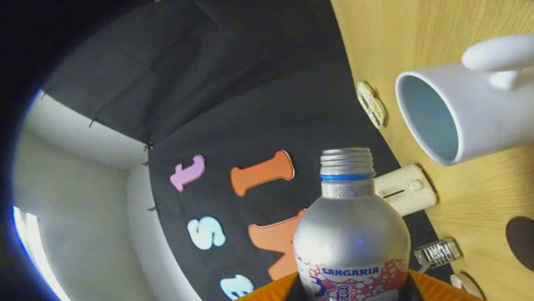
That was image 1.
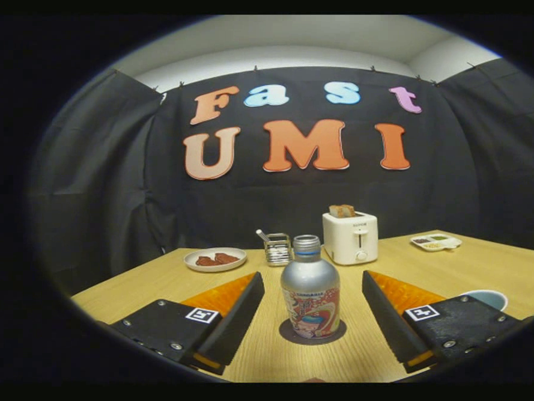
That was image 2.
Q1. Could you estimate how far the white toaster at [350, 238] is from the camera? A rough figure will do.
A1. About 46 centimeters

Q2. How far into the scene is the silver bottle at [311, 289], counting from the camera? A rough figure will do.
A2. About 19 centimeters

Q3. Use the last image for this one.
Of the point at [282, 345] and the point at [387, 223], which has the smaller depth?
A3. The point at [282, 345]

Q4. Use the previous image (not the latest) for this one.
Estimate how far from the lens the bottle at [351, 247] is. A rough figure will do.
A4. About 8 centimeters

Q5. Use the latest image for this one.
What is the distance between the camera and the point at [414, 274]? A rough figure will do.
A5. About 34 centimeters

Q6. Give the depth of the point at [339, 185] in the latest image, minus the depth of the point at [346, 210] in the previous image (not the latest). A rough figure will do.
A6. 70 centimeters

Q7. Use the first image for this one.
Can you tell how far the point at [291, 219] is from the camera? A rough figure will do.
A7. About 87 centimeters

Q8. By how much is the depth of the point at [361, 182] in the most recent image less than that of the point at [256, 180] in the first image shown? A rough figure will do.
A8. 17 centimeters

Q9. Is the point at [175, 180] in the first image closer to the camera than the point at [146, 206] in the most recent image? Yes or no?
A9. No

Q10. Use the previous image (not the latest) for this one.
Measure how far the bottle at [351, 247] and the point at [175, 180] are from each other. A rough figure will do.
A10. About 119 centimeters

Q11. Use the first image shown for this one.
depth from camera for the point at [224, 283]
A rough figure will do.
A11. About 95 centimeters

